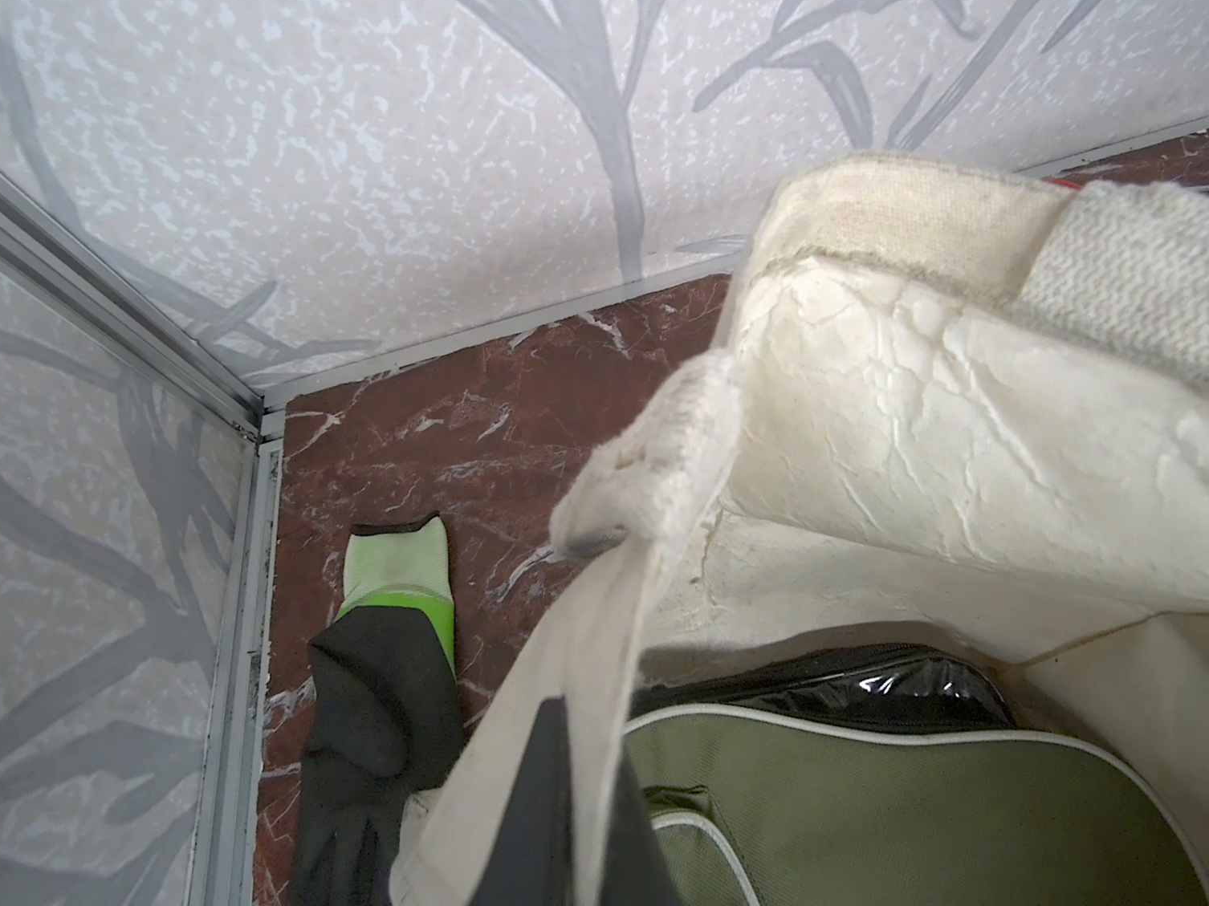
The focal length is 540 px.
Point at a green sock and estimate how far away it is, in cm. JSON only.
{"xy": [395, 562], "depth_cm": 38.9}
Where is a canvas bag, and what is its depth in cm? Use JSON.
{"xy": [999, 432], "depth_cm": 14.9}
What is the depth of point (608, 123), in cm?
38.7
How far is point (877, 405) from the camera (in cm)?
15.6
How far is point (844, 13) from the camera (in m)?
0.363
